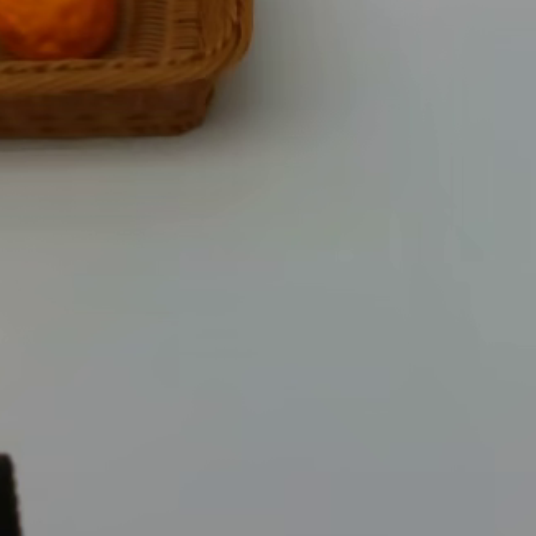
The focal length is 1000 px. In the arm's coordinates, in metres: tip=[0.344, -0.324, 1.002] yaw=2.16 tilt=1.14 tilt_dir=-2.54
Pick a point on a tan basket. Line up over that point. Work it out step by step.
Tan basket: pixel (7, 87)
Going straight down, the gripper lands: below the image
Gap right in the image ≈ -0.132 m
Gap up in the image ≈ 0.325 m
Image right, in the arm's axes = (cos(yaw), sin(yaw)) = (cos(2.16), sin(2.16)) = (-0.556, 0.831)
Image up, in the arm's axes = (-sin(yaw), cos(yaw)) = (-0.831, -0.556)
Move = gap right * image right + gap up * image up = -0.132 * (-0.556, 0.831) + 0.325 * (-0.831, -0.556) = (-0.197, -0.290) m
New position = tip + move = (0.344, -0.324) + (-0.197, -0.290) = (0.147, -0.614) m
Distance to move = sqrt((-0.197)^2 + (-0.290)^2) = 0.351 m
Lined up before the move (within 0.02 m)? 0.351 >= 0.02, so no
